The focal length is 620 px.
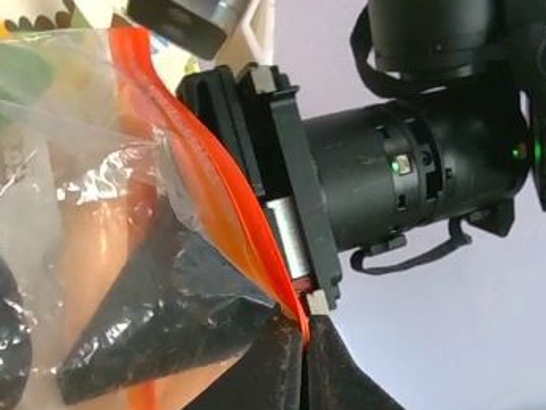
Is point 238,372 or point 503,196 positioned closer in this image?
point 238,372

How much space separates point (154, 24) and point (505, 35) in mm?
137

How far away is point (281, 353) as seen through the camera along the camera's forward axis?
10.9 centimetres

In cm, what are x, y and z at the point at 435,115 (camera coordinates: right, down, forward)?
(6.6, -3.6, 24.9)

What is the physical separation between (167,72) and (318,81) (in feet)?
0.662

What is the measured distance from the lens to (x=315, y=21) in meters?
0.540

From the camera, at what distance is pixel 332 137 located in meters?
0.238

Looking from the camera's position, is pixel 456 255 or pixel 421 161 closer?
pixel 421 161

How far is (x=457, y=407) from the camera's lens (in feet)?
2.336

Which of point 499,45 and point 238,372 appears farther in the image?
point 499,45

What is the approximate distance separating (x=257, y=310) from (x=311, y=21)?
435 millimetres

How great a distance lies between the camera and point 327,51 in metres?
0.550

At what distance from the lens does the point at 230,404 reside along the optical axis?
86 millimetres

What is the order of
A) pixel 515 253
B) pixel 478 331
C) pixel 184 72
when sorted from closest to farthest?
pixel 184 72
pixel 515 253
pixel 478 331

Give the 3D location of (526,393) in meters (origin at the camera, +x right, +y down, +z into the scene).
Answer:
(0.290, 0.216, 0.682)

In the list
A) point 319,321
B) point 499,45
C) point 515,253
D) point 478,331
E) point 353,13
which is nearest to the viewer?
point 319,321

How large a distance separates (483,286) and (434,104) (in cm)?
42.4

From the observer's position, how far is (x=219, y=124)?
8.68 inches

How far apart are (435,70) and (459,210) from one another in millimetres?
61

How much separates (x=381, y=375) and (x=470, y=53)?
54.4 centimetres

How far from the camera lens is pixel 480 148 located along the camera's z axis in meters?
0.249

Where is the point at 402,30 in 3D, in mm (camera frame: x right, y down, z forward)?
(50, -67, 241)

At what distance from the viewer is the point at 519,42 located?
23.1cm
